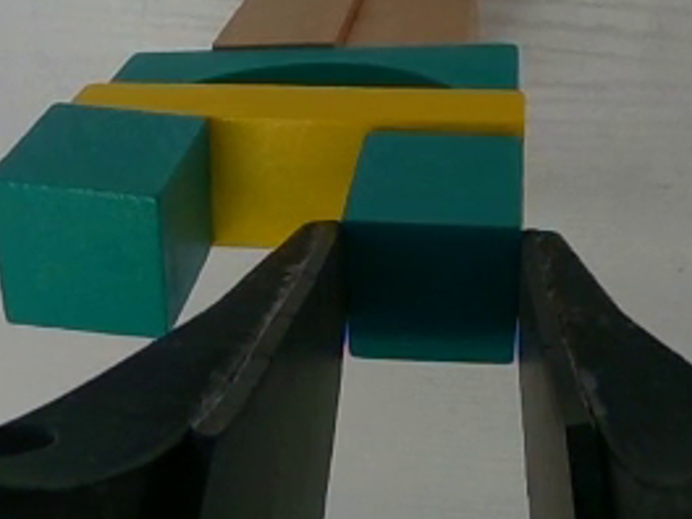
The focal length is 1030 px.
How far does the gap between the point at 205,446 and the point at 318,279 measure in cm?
4.9

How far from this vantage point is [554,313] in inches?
4.22

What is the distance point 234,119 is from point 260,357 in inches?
2.91

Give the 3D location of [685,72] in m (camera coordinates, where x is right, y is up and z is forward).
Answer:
(0.082, 0.045, 0.236)

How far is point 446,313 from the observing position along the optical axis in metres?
0.146

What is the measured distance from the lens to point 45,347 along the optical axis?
0.315 meters

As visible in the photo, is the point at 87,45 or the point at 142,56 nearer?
the point at 142,56

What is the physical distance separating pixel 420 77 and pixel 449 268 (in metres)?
0.047

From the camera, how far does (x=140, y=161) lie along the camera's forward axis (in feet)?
0.499

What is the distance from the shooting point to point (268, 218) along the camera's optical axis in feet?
0.561

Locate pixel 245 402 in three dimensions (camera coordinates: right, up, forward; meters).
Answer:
(-0.008, -0.011, 0.086)

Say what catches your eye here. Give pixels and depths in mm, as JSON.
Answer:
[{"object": "yellow block", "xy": [300, 163], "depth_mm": 165}]

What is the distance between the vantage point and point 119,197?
14.5 cm

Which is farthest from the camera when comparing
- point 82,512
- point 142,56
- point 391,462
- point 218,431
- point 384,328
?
point 391,462

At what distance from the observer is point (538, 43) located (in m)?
0.238

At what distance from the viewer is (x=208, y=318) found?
110 millimetres

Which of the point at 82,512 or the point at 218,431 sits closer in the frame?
the point at 82,512

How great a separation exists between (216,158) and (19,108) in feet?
0.406
